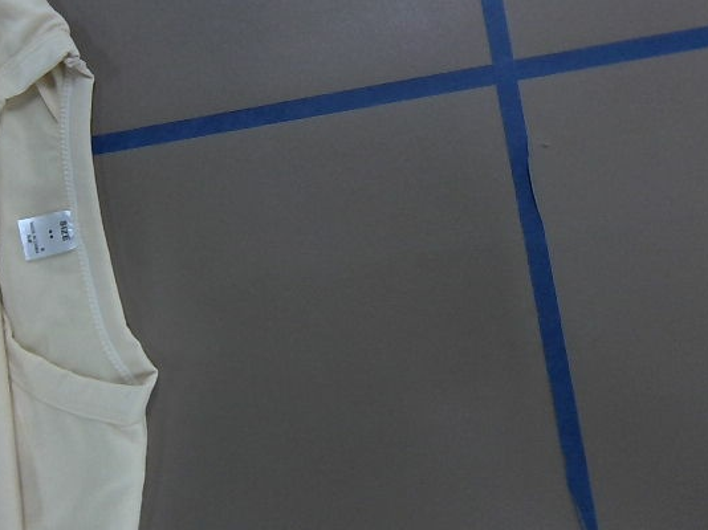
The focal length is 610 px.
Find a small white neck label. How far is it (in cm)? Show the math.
Location: (47, 235)
Edges: (22, 240), (74, 229)
Span in pixels = sqrt((74 - 22)^2 + (240 - 229)^2) = 53 px
True span: about 2.7 cm
Distance from the camera = focal length * true span / span in pixels = 610 * 2.7 / 53 = 31.1 cm
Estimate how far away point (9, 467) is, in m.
0.290
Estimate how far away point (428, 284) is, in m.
0.287
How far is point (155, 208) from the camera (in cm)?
30.3
